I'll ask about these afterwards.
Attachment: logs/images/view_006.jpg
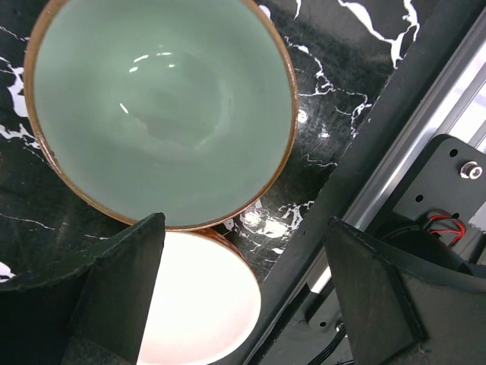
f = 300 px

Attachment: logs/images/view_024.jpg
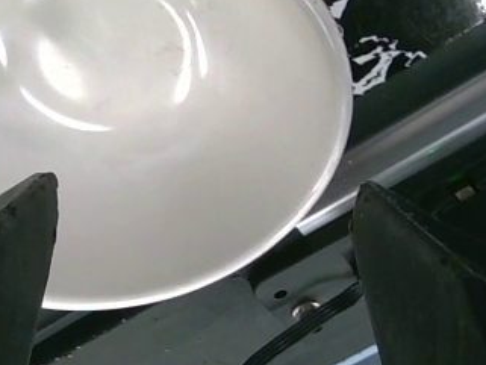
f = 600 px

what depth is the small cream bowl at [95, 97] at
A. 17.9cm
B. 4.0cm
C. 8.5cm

A

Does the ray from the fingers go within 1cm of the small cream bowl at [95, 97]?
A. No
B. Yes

A

